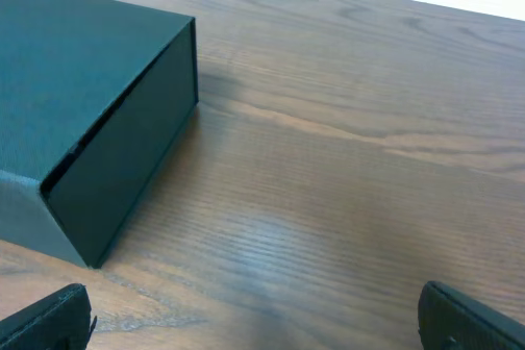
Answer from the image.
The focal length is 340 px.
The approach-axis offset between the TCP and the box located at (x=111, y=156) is 11.2 centimetres.
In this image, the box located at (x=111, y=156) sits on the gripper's left.
